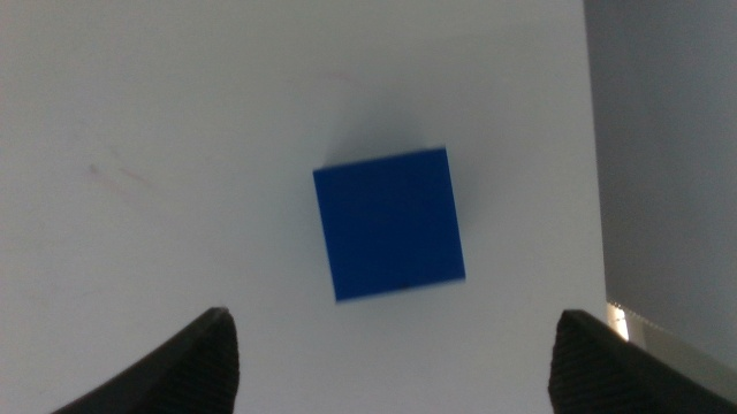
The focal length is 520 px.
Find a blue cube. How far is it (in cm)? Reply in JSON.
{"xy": [389, 222], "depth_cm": 18.8}
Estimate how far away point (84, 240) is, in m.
0.242
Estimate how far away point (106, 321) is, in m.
0.245
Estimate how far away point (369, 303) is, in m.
0.245
